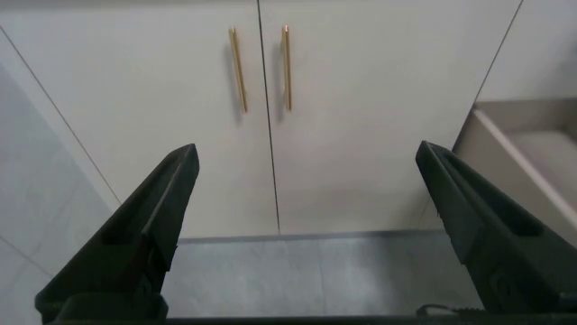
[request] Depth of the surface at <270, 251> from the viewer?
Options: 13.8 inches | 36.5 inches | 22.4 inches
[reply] 36.5 inches
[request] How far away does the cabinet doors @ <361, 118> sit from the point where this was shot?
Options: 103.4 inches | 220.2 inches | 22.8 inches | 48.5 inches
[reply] 22.8 inches
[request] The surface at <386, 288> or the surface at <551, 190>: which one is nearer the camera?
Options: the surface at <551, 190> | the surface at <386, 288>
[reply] the surface at <551, 190>
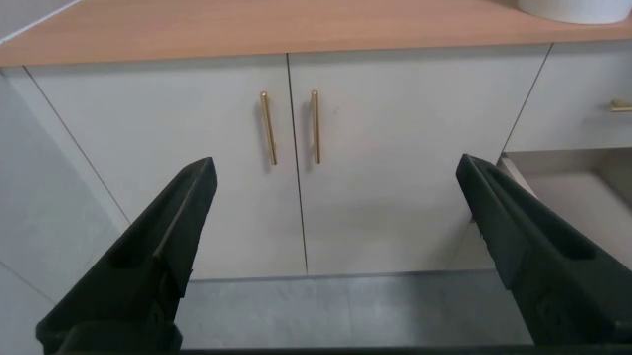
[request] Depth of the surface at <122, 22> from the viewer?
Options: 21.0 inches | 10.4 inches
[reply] 21.0 inches
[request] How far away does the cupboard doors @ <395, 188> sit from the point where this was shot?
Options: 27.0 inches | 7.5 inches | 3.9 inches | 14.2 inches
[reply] 27.0 inches
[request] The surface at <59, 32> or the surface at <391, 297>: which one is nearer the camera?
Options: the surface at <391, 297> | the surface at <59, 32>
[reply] the surface at <59, 32>
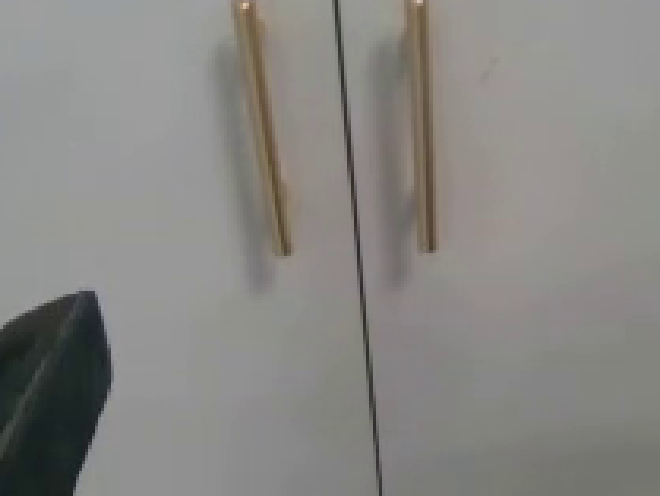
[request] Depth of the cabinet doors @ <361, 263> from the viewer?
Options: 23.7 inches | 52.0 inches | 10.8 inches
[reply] 23.7 inches
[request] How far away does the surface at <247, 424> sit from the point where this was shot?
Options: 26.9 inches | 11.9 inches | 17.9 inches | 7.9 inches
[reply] 26.9 inches
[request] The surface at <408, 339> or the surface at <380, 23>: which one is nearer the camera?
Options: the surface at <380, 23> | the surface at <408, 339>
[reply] the surface at <380, 23>
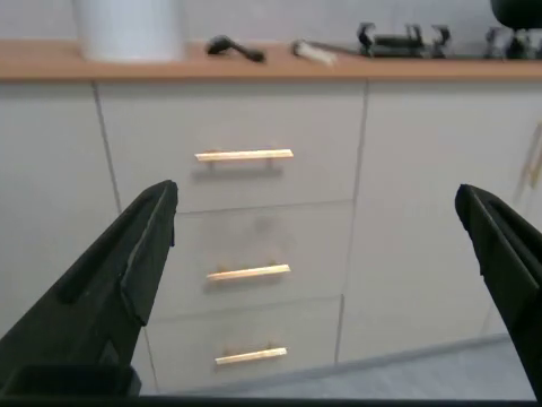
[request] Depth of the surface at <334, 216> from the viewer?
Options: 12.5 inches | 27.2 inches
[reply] 27.2 inches
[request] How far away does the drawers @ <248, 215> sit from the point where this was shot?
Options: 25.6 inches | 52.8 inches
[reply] 25.6 inches
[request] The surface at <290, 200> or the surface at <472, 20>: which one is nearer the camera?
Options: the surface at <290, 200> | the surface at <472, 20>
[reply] the surface at <290, 200>
